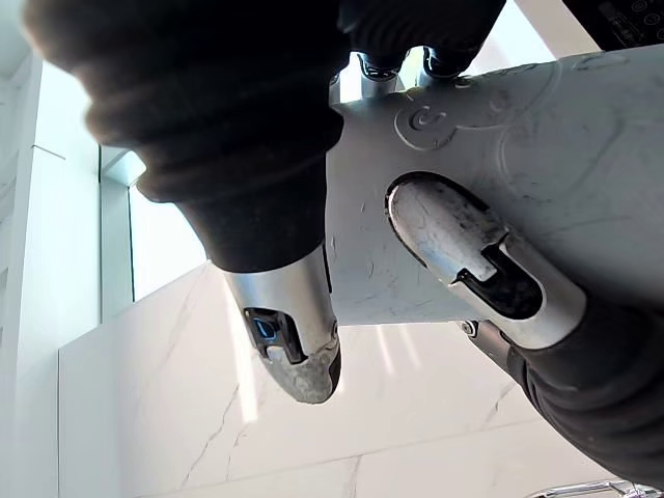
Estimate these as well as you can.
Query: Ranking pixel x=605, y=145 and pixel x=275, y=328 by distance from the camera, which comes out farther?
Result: pixel x=605, y=145
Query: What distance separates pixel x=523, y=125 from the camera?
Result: 93 millimetres
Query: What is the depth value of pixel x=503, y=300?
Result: 73 millimetres
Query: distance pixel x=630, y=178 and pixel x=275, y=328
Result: 109 millimetres
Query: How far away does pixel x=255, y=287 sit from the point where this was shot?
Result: 70 millimetres
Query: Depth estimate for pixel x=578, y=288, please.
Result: 78 millimetres
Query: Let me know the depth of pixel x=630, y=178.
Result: 89 millimetres
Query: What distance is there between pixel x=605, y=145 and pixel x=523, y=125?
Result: 25 millimetres
